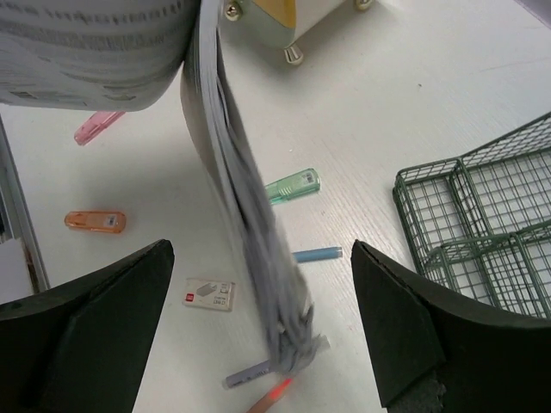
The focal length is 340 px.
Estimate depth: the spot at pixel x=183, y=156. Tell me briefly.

About 0.449 m.

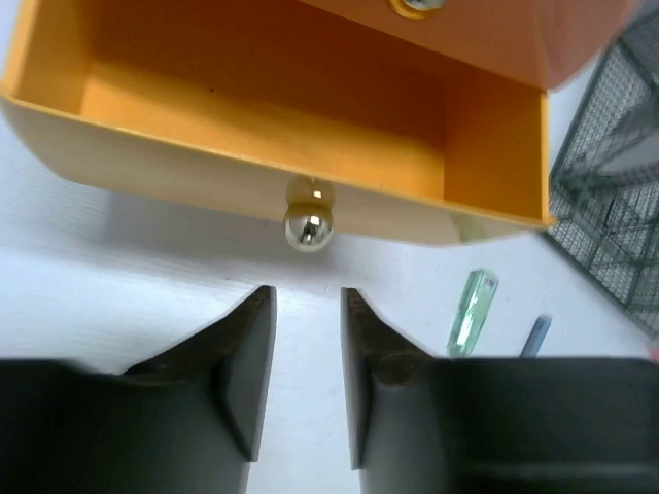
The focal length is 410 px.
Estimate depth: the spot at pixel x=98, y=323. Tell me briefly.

About 0.267 m.

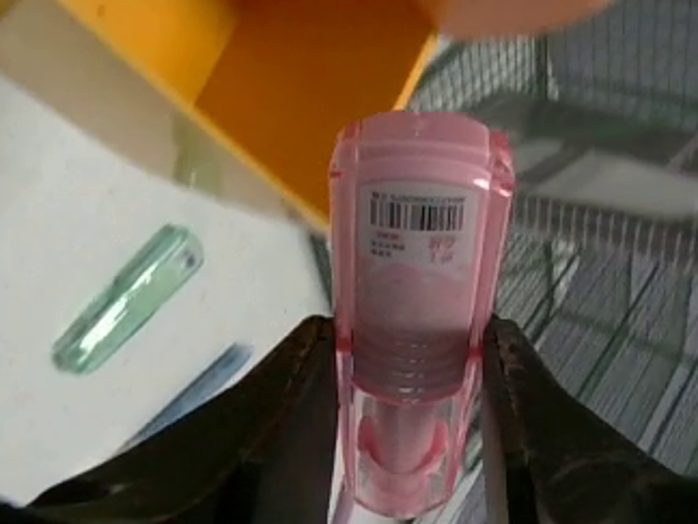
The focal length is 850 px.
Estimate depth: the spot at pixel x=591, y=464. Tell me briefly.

About 0.080 m.

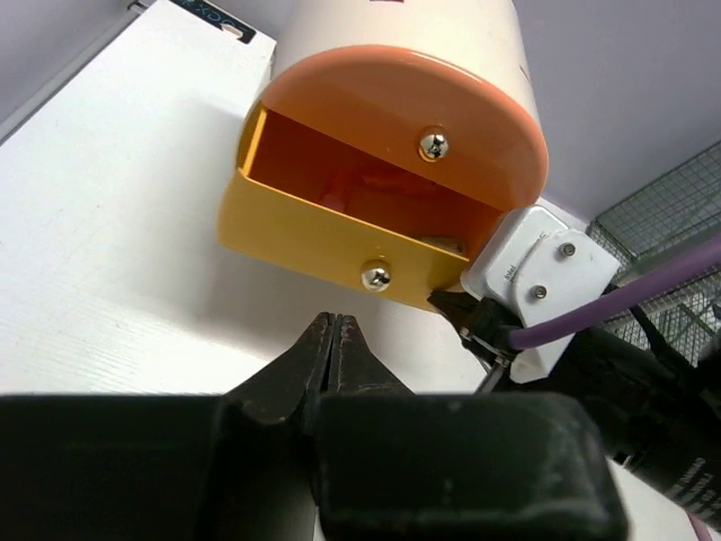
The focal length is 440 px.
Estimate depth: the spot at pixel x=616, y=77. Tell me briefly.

About 0.532 m.

